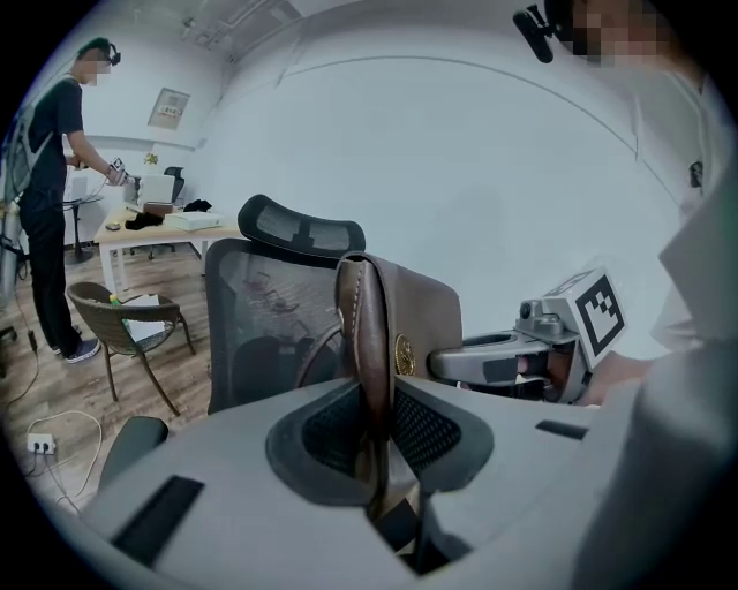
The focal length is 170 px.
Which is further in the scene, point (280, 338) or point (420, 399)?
point (280, 338)

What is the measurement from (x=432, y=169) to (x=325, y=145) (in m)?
0.626

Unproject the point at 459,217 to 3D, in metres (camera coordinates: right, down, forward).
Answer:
(0.372, -0.311, 0.649)

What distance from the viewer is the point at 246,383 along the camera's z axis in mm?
386

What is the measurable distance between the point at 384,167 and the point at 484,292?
28.65 inches

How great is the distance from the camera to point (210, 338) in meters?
0.349

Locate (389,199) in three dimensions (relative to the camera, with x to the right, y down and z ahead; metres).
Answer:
(0.087, -0.424, 0.747)

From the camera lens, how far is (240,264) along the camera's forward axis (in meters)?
0.426

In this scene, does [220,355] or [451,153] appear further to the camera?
[451,153]

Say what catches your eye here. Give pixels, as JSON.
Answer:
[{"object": "person", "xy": [50, 195]}]

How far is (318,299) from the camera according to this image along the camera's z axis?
547 mm

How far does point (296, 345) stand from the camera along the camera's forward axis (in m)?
0.482

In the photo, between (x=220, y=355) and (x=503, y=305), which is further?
(x=503, y=305)

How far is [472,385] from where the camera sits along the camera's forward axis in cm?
13.4

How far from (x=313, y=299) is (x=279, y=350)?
0.187 meters

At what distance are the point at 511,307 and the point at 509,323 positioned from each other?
0.075 m

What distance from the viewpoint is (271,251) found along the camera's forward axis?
0.487 m

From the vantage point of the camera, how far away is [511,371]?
10.6 centimetres
